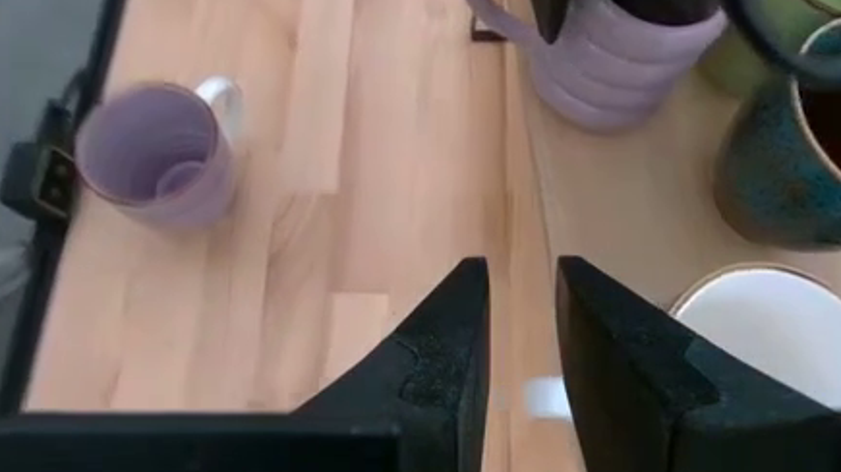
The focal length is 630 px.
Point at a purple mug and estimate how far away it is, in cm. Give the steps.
Position in the image: (157, 136)
Endpoints: (159, 84), (159, 225)
Apparent span = 225 - 84 = 141 px
Real span ~ 9.3 cm
Distance = focal length * real span / apparent span = 630 * 9.3 / 141 = 41.6 cm
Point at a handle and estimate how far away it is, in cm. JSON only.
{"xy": [217, 89], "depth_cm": 43.1}
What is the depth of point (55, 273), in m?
0.454
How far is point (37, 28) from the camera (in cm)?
143.3
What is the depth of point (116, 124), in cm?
41.4
